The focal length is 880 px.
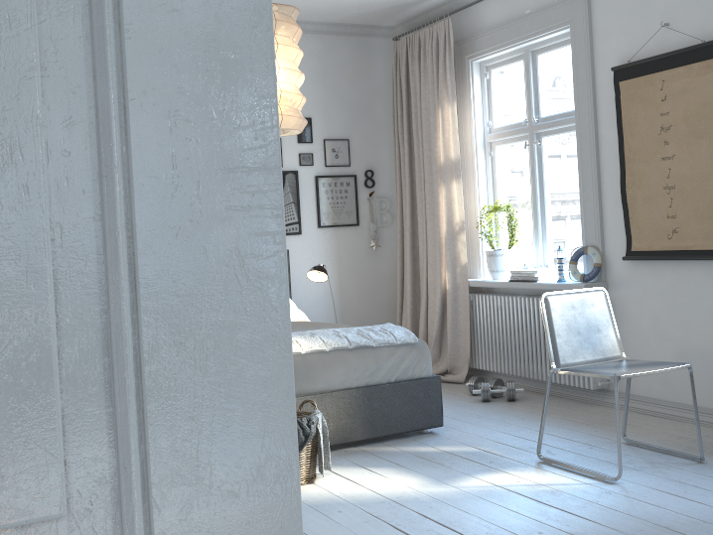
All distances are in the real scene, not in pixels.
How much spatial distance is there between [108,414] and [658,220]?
15.5ft

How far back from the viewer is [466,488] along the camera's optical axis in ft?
12.7

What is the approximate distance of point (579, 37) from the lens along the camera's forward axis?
5.43 meters

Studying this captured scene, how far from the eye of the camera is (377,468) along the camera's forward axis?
4.25 metres

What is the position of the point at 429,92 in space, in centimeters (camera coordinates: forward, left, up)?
(650, -54, 129)

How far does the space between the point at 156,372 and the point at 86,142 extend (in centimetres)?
18

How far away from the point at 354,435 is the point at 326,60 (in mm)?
3475

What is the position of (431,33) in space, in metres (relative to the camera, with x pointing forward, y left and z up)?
(6.51, -0.56, 1.74)

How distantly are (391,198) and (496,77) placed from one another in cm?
140

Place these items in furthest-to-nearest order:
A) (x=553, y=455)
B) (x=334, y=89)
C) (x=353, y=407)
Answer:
(x=334, y=89) → (x=353, y=407) → (x=553, y=455)

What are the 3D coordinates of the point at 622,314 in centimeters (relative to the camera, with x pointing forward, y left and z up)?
(532, -159, -28)

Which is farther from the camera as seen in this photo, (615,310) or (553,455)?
(615,310)

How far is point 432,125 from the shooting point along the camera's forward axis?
21.3 ft

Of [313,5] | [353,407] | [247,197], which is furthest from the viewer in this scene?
[313,5]

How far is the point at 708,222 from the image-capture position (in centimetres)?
467

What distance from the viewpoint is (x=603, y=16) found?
5.27 m

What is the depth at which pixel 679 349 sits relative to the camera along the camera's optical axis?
4955 mm

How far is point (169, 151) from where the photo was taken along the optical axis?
2.16ft

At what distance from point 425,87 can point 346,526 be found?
3.96 metres

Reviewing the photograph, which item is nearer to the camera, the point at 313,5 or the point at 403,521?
the point at 403,521

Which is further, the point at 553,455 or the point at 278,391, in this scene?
the point at 553,455

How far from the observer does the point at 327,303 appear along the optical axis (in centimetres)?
703

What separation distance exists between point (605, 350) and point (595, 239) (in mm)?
1266
